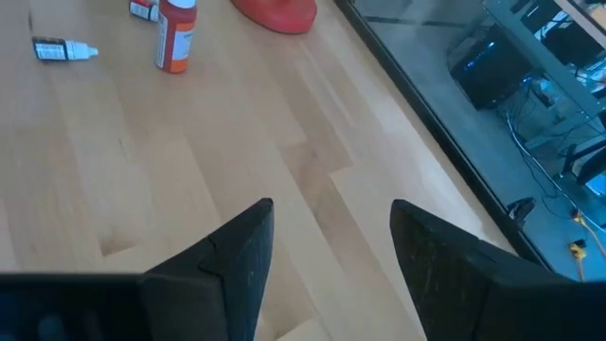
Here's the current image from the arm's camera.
Prompt: To steer the gripper toward the orange-red dropper bottle at pixel <175, 36>, which vertical direction in the image is correct?
A. down
B. up
Response: B

Prompt: Look at the small dark bottle at pixel <59, 50>: is the orange-red dropper bottle at pixel <175, 36> to its left or its right in the photo?
A. right
B. left
Response: A

